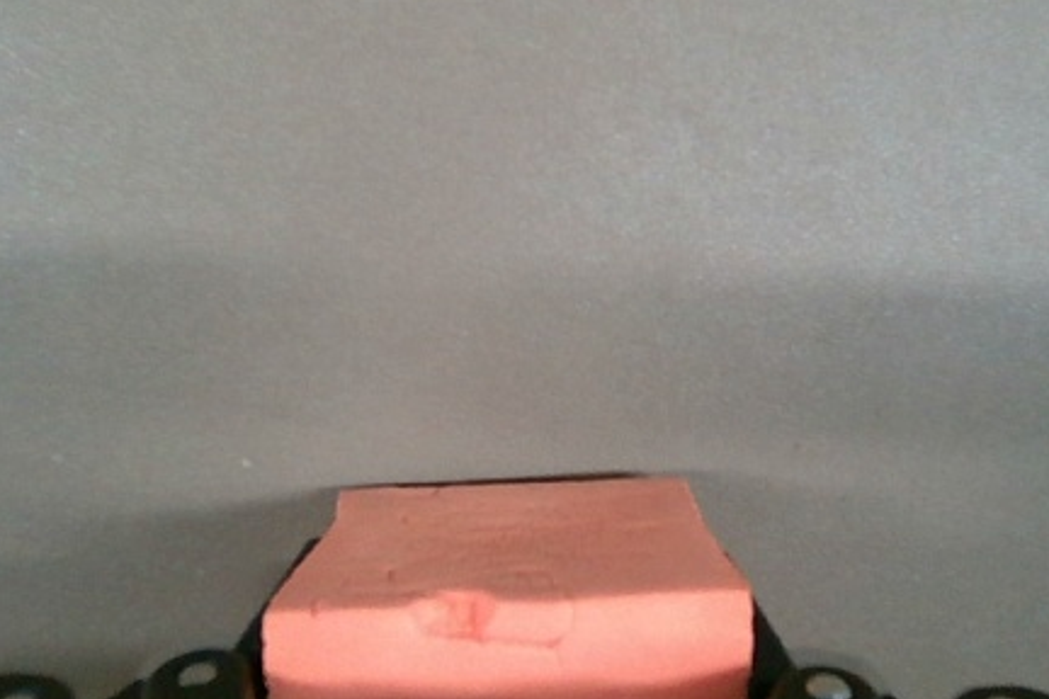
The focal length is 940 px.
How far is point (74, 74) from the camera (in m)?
0.157
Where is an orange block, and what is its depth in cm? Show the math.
Pixel: (511, 661)
Opposite edges: (263, 660), (749, 660)
Apparent span = 749 - 263 = 486 px
True span: about 6.2 cm
Distance = focal length * true span / apparent span = 940 * 6.2 / 486 = 12.0 cm
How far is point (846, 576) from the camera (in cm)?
18.3
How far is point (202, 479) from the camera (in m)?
0.162
